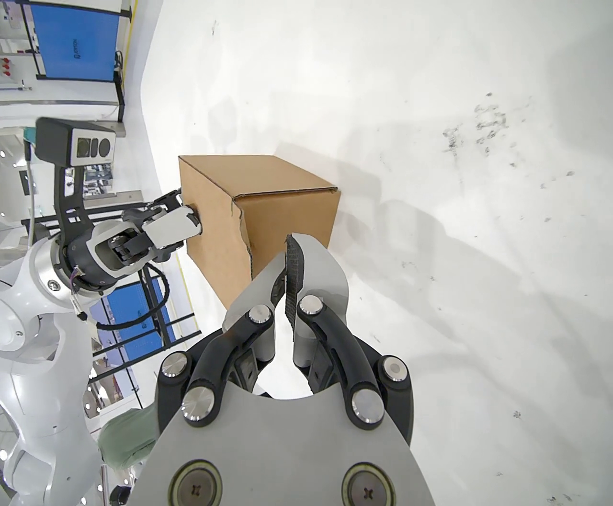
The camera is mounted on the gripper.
From where the picture was taken, the point at (292, 70) is about 160 millimetres away.
From where the picture was taken, the point at (282, 158) is about 192 millimetres away.
From where the picture was taken, the point at (60, 285) is about 194 millimetres away.
From where the picture was taken, the point at (191, 64) is about 274 millimetres away.
From where the picture was taken, the point at (440, 376) is about 132 millimetres away.
From where the picture was taken, the point at (450, 115) is about 98 millimetres away.
The photo places the point at (112, 398) at a depth of 3722 millimetres.
